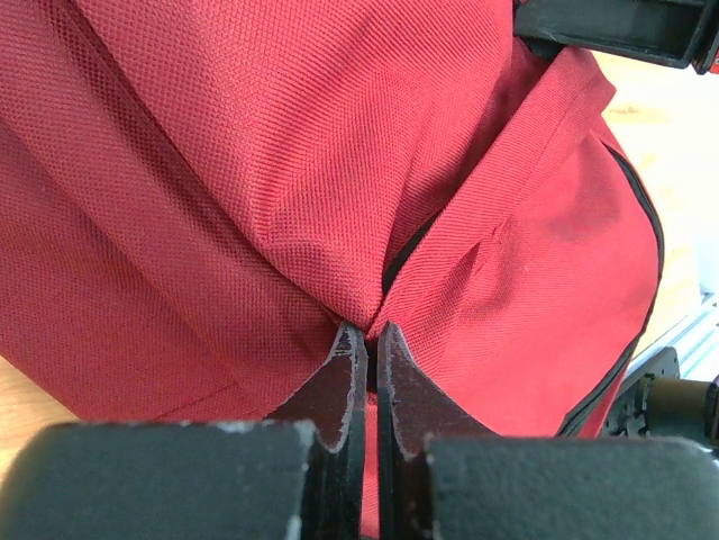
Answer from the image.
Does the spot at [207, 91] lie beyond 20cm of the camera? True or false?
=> false
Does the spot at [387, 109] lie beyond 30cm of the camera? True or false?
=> false
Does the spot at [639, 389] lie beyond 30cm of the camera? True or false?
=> true
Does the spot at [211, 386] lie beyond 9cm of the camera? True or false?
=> true
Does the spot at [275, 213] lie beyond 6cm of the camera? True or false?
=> true
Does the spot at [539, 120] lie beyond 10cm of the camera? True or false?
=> true
